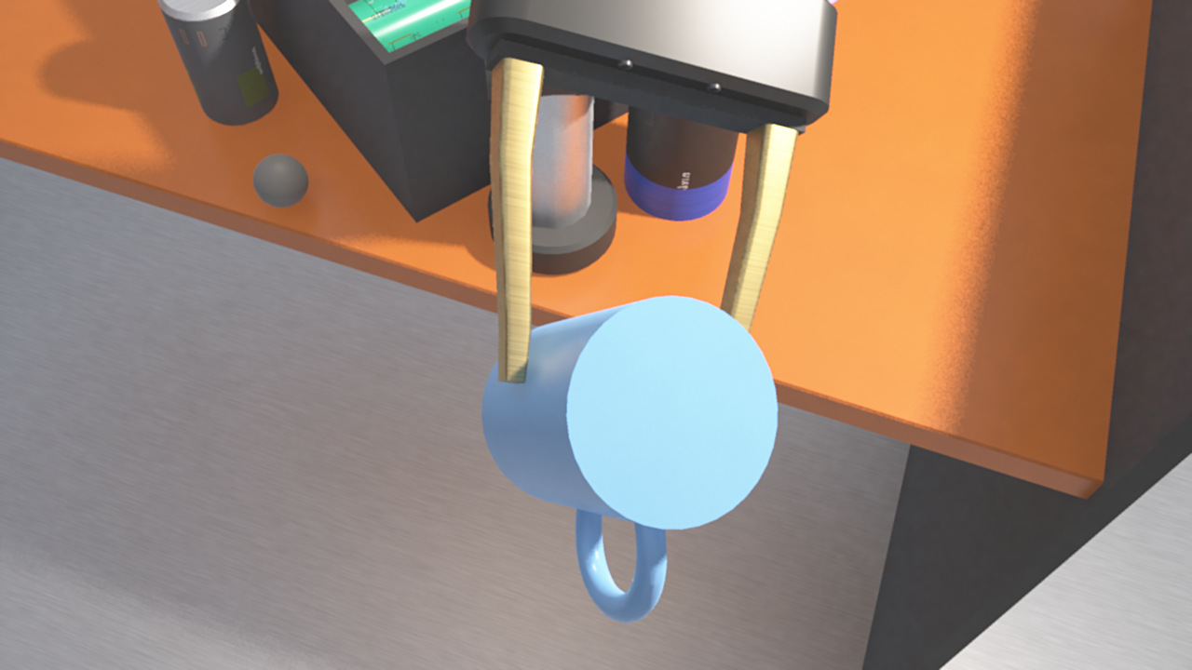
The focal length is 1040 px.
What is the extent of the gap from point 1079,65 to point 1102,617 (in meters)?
0.872

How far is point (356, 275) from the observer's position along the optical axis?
175.5cm

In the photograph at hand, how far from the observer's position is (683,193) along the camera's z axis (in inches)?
32.07

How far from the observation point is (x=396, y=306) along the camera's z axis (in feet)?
5.654

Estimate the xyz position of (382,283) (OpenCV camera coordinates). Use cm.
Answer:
(-36.0, -8.7, 174.8)

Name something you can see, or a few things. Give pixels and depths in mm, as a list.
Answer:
- ball (280, 180): 810 mm

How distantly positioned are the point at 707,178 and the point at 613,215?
79 mm

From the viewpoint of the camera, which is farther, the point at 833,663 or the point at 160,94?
the point at 833,663

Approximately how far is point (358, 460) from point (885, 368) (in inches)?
39.34

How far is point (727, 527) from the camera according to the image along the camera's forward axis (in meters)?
1.528

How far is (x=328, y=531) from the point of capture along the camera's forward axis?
4.959 ft

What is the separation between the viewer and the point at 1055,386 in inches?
30.28

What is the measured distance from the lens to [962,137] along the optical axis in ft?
2.956

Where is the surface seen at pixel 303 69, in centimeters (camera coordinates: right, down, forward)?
(-25.4, -23.0, 89.8)

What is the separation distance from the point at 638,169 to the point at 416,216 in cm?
18.1

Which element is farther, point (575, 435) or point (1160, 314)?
point (1160, 314)

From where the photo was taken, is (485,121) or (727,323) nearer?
(727,323)

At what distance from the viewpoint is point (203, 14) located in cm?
78.8
